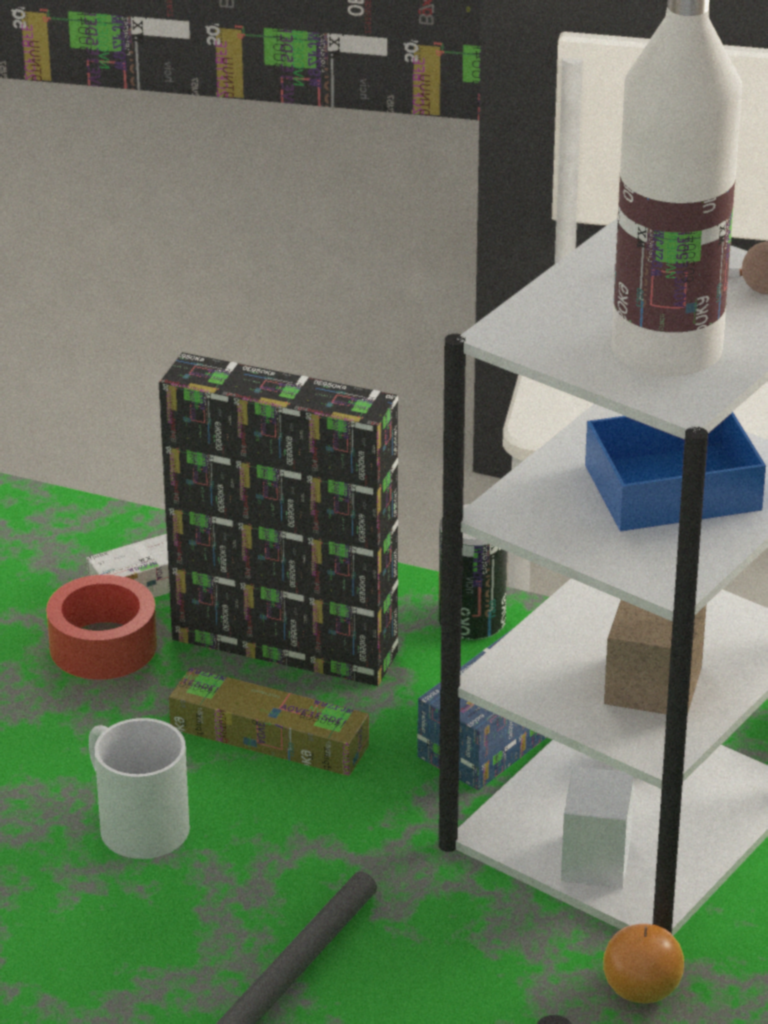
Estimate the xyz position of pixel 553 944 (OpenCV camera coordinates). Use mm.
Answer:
(146, 373, 2652)

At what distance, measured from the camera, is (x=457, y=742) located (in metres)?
2.68

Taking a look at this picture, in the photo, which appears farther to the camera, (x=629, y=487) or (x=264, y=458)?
(x=264, y=458)

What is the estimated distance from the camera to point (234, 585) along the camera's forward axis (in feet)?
9.62

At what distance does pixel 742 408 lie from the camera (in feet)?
13.41

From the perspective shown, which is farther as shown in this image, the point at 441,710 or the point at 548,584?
the point at 548,584

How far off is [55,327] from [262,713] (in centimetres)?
236.6

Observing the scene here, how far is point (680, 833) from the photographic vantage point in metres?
2.75

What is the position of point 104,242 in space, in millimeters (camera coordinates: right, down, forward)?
(-486, -468, 5344)

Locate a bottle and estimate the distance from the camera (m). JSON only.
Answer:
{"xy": [676, 197], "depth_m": 2.307}

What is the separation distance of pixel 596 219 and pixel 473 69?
1445mm

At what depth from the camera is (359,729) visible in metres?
2.83

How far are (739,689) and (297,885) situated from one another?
427 mm

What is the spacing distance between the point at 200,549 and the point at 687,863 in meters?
0.56

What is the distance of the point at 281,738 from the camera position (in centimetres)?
283.9

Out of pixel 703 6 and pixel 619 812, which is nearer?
pixel 703 6

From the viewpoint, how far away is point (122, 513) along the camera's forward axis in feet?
10.41

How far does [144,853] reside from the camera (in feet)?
8.99
